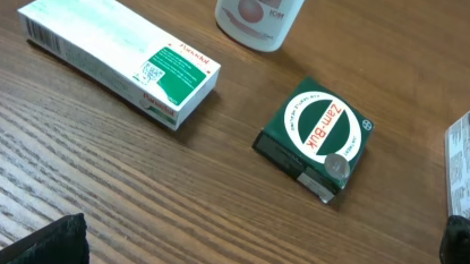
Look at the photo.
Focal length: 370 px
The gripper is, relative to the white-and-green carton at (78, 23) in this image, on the right.
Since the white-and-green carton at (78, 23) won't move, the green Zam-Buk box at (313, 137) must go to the left in the image to meet it.
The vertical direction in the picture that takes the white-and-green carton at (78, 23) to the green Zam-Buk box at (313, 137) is down.
